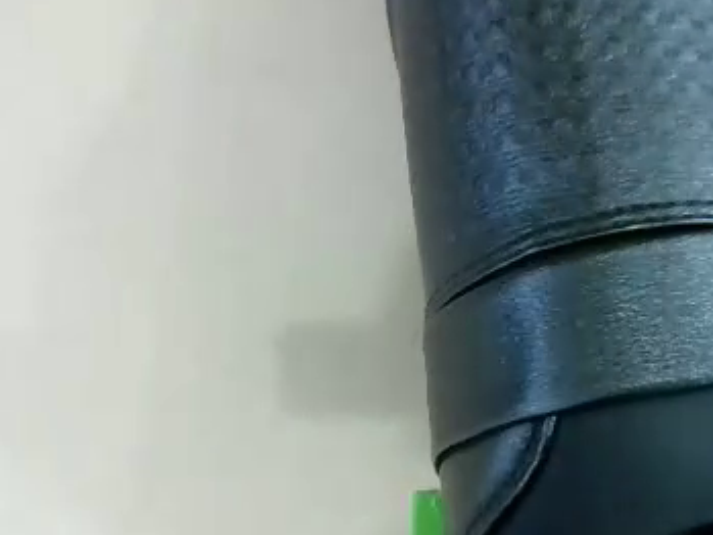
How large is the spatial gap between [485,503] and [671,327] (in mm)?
35

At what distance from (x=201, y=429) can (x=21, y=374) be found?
6.0 cm

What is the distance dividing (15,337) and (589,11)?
7.30 inches

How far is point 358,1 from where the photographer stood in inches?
7.06

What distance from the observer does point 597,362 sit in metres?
0.094

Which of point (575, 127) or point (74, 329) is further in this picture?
point (74, 329)

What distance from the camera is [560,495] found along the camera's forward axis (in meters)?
0.092

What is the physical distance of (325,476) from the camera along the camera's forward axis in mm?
222

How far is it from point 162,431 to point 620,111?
0.555ft

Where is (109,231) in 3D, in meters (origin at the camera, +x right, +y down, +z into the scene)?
(-0.069, -0.011, 0.200)

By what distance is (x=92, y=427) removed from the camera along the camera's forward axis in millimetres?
220

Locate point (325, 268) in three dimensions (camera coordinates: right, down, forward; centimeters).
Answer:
(-0.8, 0.0, 20.2)

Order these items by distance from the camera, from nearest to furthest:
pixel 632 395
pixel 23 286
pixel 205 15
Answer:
pixel 632 395
pixel 205 15
pixel 23 286

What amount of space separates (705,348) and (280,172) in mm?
128

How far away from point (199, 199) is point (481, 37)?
0.104 metres

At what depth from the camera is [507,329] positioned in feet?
0.334

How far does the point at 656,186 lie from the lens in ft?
0.323

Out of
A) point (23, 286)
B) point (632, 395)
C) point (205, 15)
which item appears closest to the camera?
point (632, 395)

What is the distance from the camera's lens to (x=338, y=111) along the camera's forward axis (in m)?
0.188

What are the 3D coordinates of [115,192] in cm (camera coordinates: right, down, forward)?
(-6.6, -2.1, 19.7)

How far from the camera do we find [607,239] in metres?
0.098

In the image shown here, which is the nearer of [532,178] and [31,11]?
[532,178]

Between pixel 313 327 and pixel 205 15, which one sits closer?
pixel 205 15
